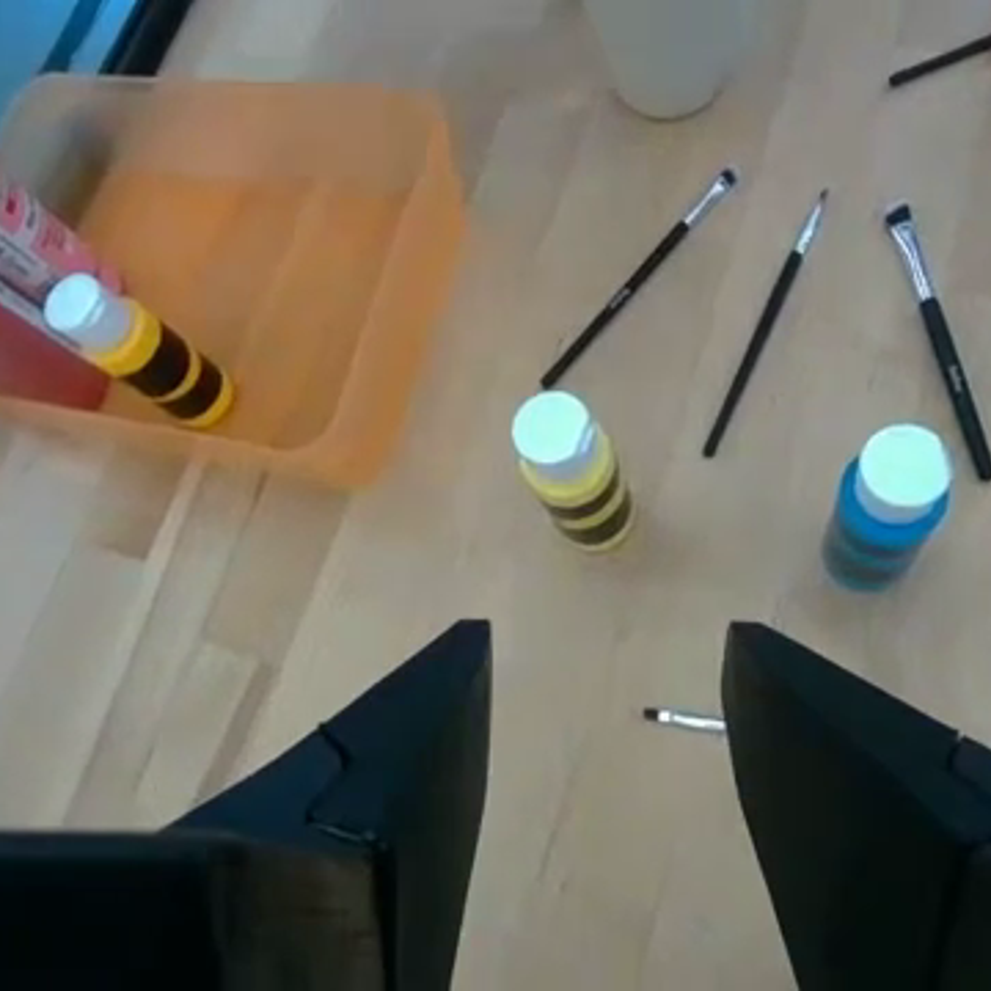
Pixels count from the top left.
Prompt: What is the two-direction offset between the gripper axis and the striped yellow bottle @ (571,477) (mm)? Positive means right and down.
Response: (6, 41)

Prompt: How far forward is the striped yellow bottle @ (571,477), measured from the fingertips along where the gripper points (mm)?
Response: 198

